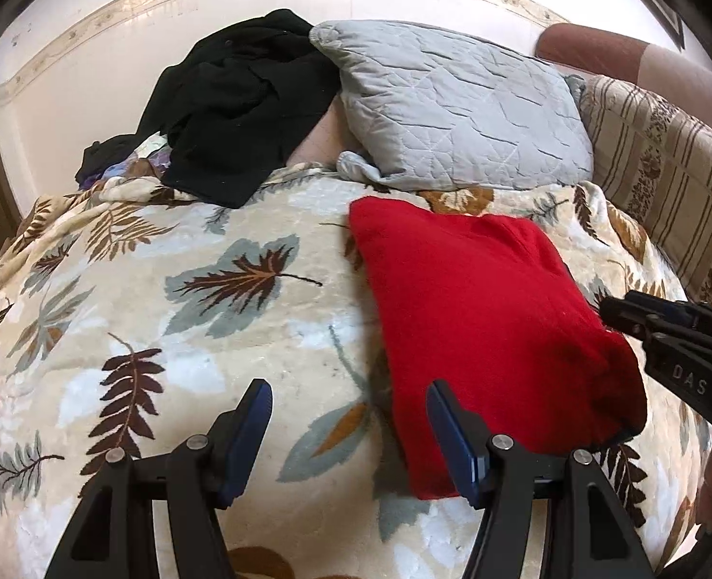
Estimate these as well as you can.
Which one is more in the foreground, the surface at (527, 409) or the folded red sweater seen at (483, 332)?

the surface at (527, 409)

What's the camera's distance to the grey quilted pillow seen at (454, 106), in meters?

about 0.361 m

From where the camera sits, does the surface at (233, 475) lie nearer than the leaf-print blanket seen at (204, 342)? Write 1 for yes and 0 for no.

1

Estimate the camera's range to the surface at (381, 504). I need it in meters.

about 0.127 m

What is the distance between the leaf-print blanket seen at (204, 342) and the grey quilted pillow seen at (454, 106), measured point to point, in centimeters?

about 43.7 cm

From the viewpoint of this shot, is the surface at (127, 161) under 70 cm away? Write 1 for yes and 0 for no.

1

